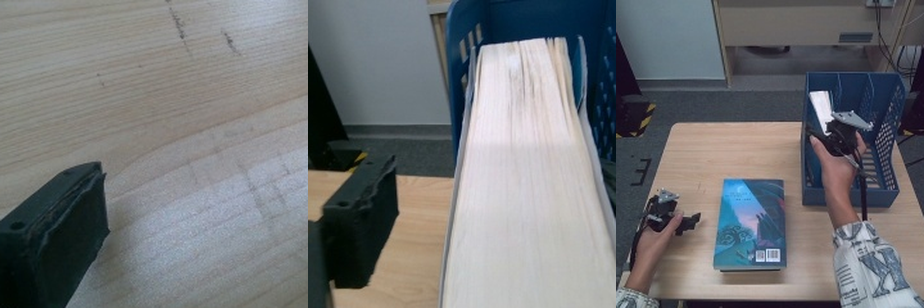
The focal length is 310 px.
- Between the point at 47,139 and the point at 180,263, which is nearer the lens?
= point at 180,263
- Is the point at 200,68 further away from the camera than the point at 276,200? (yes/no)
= Yes
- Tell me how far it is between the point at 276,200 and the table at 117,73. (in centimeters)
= 8.8
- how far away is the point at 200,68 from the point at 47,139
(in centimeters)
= 7.3
